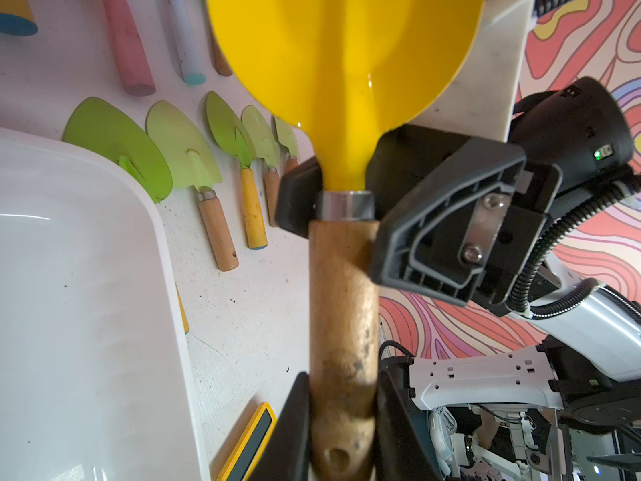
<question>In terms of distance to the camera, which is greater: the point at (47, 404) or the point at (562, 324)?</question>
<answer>The point at (562, 324)</answer>
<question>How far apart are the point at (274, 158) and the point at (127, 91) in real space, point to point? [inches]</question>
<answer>8.3 inches</answer>
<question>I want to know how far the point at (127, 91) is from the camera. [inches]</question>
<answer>10.4 inches</answer>
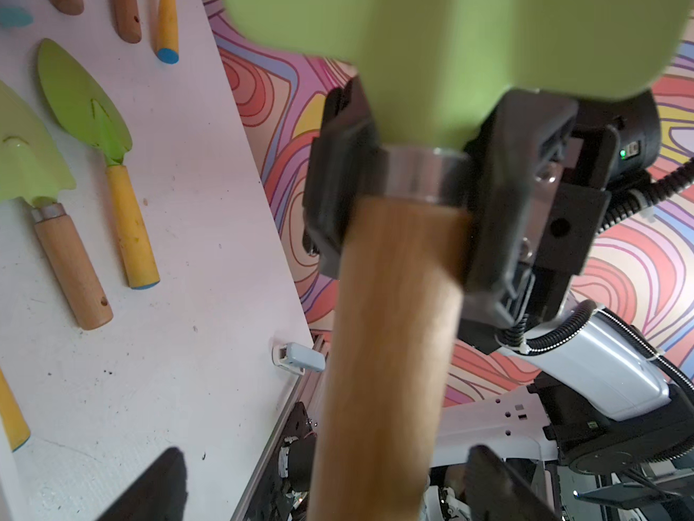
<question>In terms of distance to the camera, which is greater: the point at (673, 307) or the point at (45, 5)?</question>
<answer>The point at (673, 307)</answer>
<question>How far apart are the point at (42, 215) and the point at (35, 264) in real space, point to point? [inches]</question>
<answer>1.3 inches</answer>
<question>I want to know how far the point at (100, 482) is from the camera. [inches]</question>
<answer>9.4 inches</answer>
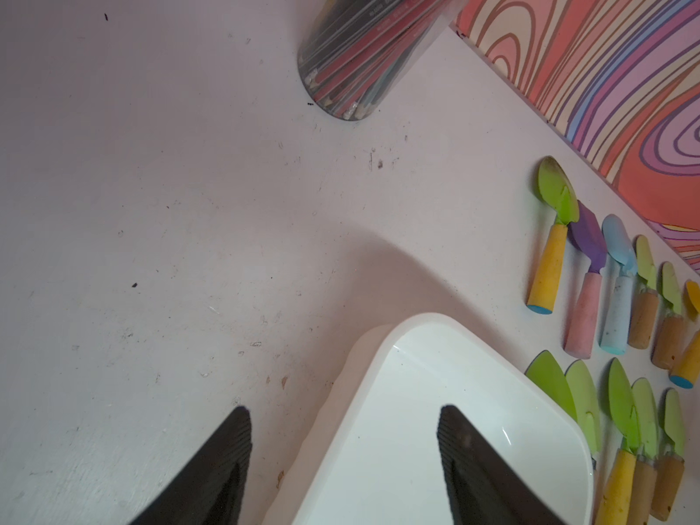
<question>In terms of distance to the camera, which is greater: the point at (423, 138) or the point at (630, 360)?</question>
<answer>The point at (630, 360)</answer>
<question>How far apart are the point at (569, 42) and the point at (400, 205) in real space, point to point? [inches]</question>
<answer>12.1 inches</answer>
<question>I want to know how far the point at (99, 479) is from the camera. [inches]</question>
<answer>6.7 inches</answer>
